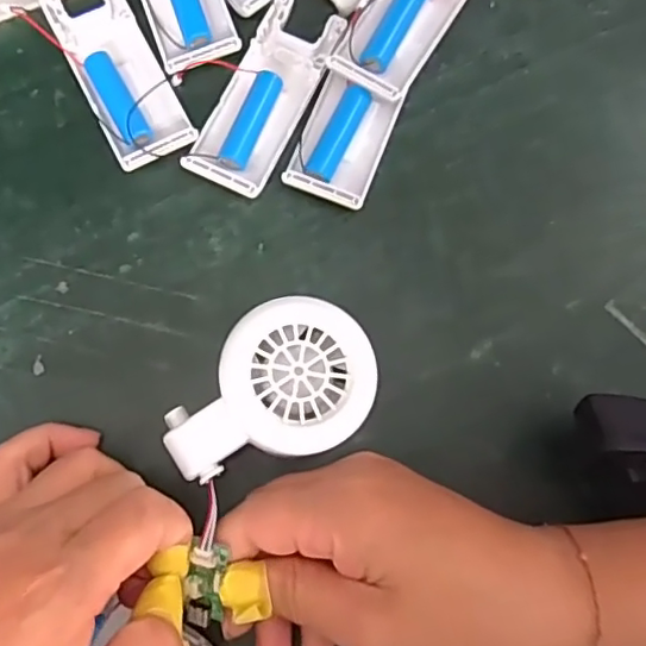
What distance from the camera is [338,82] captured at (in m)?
0.325

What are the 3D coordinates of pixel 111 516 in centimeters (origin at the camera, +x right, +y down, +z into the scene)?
(-7.1, 6.4, 22.3)

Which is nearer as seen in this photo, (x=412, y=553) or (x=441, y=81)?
(x=412, y=553)

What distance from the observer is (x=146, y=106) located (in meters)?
0.314

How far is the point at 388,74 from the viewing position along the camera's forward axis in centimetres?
32.0

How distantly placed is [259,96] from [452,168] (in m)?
0.099

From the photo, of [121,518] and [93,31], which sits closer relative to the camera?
[121,518]

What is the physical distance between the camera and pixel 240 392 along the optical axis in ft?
0.814

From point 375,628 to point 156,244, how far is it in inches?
7.20

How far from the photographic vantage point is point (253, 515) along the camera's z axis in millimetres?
247

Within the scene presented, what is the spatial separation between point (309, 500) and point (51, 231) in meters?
0.172

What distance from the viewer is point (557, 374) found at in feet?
1.021

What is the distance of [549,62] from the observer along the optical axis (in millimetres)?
345

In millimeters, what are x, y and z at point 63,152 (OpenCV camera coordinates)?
(-126, -83, 309)

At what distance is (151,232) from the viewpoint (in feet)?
1.007

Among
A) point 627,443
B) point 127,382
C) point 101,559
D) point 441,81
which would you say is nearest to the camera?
point 101,559

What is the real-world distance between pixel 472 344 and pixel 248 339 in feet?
0.369

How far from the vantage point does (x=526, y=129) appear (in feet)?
1.107

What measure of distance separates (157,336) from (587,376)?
19.0 centimetres

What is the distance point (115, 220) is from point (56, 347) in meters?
0.065

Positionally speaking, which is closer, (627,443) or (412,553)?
(412,553)

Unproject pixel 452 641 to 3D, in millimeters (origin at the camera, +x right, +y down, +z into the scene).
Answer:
(39, 99, 224)

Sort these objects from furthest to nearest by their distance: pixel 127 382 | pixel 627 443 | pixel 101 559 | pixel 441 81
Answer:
pixel 441 81
pixel 127 382
pixel 627 443
pixel 101 559
